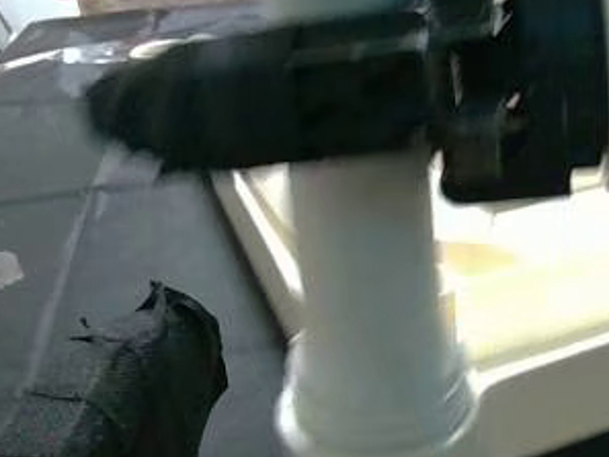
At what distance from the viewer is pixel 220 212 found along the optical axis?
465 millimetres

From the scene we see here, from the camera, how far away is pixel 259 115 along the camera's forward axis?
0.139 meters

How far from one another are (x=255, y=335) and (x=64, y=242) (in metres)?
0.154

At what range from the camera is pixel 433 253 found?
17.7cm

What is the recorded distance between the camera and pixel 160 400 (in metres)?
0.086

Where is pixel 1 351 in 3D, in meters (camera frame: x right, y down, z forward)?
(-0.123, 0.051, 0.361)

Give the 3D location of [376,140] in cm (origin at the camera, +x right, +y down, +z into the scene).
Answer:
(1.2, -1.5, 13.9)

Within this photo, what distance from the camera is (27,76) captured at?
0.797m

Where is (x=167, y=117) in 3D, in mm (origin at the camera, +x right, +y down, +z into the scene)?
(-23, -19, 145)

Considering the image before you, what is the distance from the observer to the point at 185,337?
0.095 m

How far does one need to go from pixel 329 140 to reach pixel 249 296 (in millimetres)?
241

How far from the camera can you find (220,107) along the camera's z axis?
140 millimetres

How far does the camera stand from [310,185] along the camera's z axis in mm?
161

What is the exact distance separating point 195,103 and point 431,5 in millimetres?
42

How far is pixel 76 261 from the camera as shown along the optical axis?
0.432m

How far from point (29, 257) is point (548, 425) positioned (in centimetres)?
29.3
